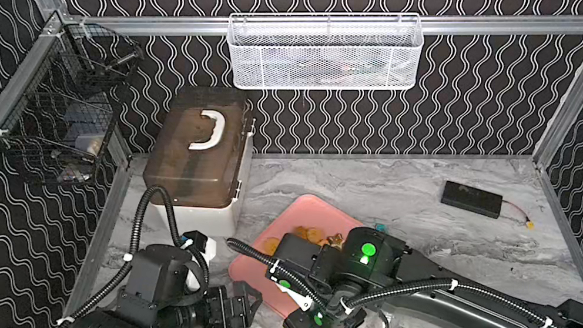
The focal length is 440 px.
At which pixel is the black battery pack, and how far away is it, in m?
(459, 196), 1.120 m
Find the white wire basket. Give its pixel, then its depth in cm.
(303, 46), 60.8 cm
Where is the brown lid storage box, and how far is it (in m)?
(201, 149), 0.963 m
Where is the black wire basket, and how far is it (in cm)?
(57, 115), 95.6 cm
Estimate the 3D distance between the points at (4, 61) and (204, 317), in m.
0.602
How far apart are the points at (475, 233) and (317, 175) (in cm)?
43.0
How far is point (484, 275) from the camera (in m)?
0.991
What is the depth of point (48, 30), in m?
0.905
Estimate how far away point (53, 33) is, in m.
0.903
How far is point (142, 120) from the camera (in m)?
1.175
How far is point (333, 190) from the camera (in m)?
1.152
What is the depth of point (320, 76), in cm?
91.5
